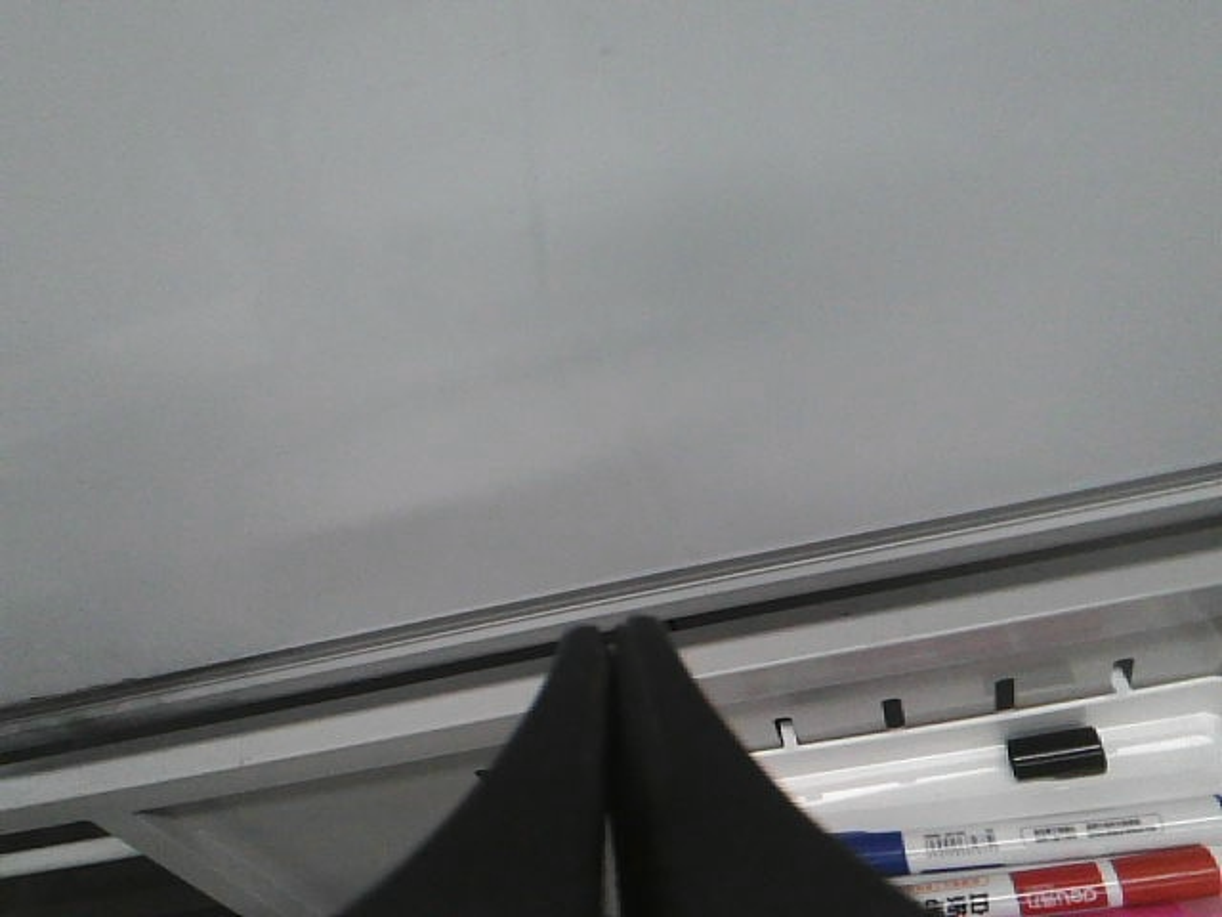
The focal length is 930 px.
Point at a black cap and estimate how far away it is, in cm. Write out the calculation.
Pixel: (1054, 753)
Endpoints: (1011, 762), (1101, 748)
Span in the image = √((1101 − 1011)² + (762 − 748)²) = 91 px
Physical span ≈ 3.1 cm
Depth = focal length × physical span ÷ span in the image = 930 × 3.1 ÷ 91 = 31.7 cm
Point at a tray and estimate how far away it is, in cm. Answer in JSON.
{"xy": [917, 765], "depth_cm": 35.1}
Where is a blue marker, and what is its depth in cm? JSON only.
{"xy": [1032, 839], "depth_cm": 32.1}
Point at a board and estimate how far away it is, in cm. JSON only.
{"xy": [575, 289], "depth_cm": 21.3}
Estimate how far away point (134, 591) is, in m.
0.271
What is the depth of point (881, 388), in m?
0.245
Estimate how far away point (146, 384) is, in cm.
22.0
